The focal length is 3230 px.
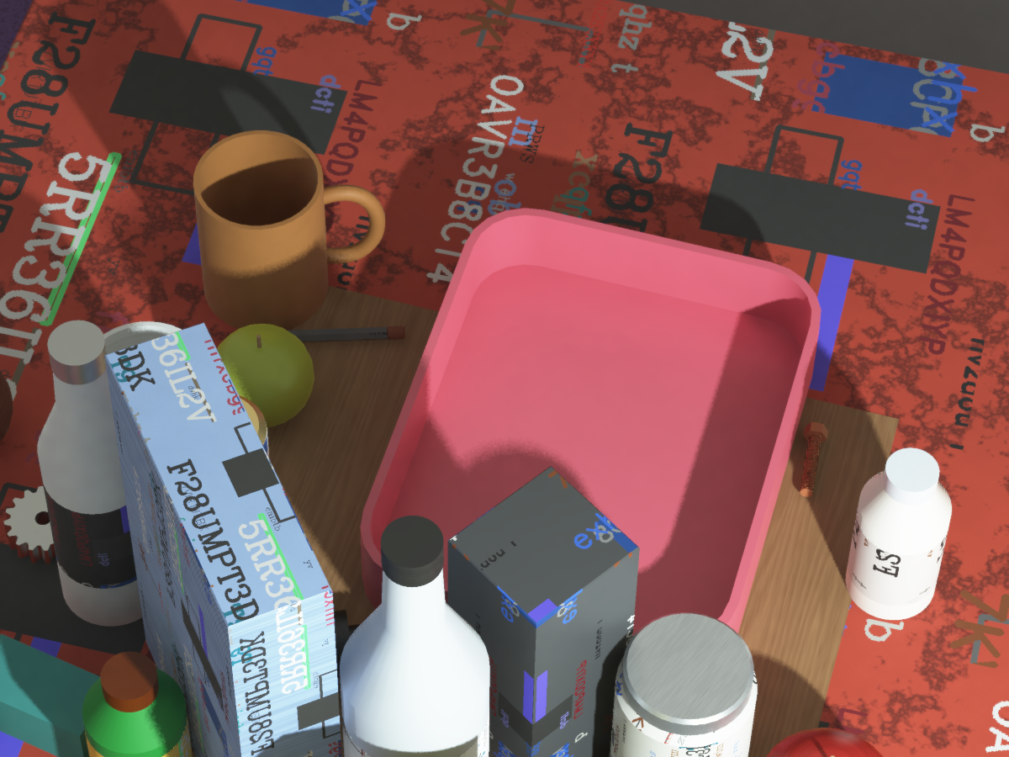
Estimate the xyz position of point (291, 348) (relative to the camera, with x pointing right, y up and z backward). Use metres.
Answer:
(-0.127, 0.018, -1.919)

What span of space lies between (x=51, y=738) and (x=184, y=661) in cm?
11.9

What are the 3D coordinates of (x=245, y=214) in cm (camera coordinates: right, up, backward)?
(-16.2, 10.2, -201.2)

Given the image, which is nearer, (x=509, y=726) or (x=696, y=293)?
(x=509, y=726)

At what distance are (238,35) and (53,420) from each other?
0.475 m

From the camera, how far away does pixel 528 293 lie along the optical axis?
200.9 centimetres

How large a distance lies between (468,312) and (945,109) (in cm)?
35.5

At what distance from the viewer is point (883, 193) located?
2066mm

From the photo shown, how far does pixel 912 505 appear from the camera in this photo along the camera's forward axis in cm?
179.8

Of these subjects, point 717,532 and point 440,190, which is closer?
point 717,532

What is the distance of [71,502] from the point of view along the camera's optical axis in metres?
1.766

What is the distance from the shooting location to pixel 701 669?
1704mm

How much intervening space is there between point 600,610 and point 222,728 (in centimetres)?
20.5

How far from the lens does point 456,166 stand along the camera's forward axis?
2075mm

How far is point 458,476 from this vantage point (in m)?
1.926

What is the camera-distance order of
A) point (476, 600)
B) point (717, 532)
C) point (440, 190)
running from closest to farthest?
1. point (476, 600)
2. point (717, 532)
3. point (440, 190)

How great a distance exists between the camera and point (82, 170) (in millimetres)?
2069

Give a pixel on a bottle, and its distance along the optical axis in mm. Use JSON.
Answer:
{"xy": [414, 660], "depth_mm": 1588}
